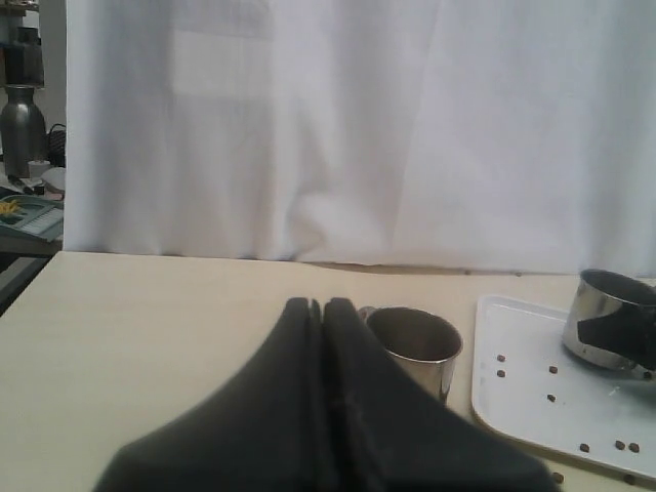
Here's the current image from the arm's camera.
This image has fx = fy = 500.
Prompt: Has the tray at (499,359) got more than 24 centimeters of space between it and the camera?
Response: Yep.

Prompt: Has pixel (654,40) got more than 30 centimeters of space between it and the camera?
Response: Yep.

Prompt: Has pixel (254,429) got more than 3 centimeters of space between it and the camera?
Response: Yep.

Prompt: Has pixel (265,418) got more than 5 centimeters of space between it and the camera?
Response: Yep.

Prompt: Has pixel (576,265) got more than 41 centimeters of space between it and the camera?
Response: Yep.

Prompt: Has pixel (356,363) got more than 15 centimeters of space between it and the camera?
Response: Nope.

